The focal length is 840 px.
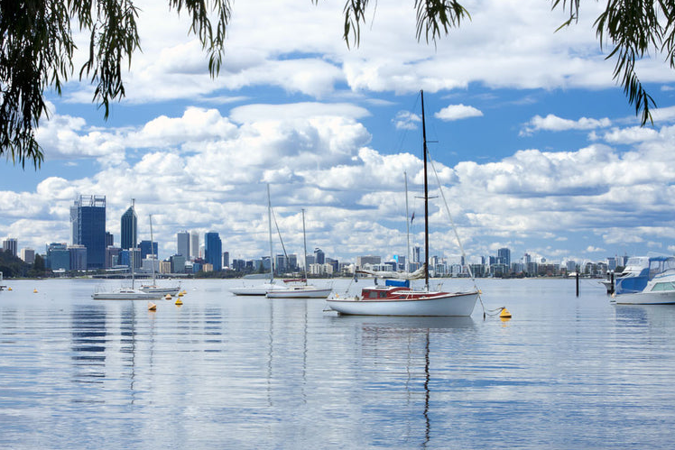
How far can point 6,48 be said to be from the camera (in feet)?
25.7

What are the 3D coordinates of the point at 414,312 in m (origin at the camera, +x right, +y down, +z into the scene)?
(5.31, 6.04, 58.26)

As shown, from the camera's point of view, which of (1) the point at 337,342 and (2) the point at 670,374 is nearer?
(2) the point at 670,374

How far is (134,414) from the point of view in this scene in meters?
18.3

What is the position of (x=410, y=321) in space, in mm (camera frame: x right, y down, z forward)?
(4841, 6448, 56369)

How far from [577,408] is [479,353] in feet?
46.8

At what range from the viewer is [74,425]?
55.4ft

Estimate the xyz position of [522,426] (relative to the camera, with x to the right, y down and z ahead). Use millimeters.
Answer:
(3791, 4118, 17342)

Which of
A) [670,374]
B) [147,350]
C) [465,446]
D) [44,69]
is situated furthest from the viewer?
[147,350]

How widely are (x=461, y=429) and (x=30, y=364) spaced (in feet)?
57.3

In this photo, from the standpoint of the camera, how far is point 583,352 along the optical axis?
35.5 metres

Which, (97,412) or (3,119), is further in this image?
(97,412)

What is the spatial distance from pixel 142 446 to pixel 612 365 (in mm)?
20052

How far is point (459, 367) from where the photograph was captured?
28.5 meters

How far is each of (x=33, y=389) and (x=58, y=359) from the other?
28.9ft

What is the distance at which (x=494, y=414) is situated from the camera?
18.7 m

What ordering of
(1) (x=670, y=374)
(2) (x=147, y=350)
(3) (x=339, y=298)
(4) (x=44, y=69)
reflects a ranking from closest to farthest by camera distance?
(4) (x=44, y=69), (1) (x=670, y=374), (2) (x=147, y=350), (3) (x=339, y=298)

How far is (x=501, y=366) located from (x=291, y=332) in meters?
20.3

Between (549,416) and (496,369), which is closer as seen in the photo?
(549,416)

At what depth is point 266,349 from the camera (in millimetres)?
35869

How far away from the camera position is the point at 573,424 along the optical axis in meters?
17.7

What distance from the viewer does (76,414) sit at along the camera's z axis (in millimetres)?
18182

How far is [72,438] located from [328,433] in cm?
483
